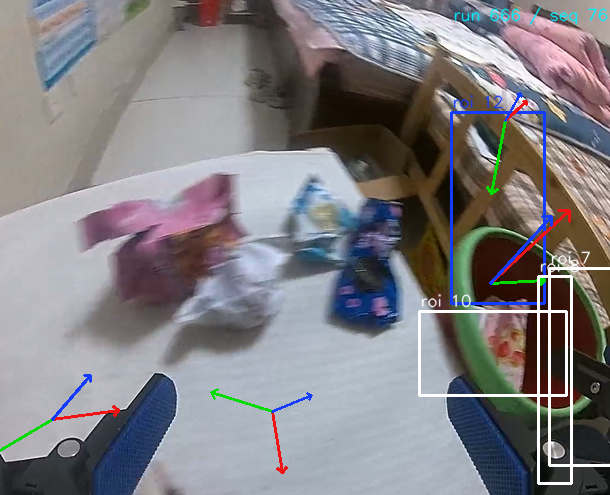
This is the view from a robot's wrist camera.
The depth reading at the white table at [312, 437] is 22.6 cm.
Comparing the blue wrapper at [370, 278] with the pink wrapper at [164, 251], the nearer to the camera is the pink wrapper.
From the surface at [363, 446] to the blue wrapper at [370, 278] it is 14.4 cm.
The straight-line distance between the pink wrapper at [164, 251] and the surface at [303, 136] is 66.6 cm.
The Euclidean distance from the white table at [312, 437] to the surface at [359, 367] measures 7.3 cm.
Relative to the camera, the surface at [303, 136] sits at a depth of 81.6 cm.
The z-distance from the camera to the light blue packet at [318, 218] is 32.1 cm.
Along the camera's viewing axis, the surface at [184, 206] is 26.4 cm out.
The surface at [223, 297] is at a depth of 24.4 cm.
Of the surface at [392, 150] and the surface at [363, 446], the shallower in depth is the surface at [363, 446].
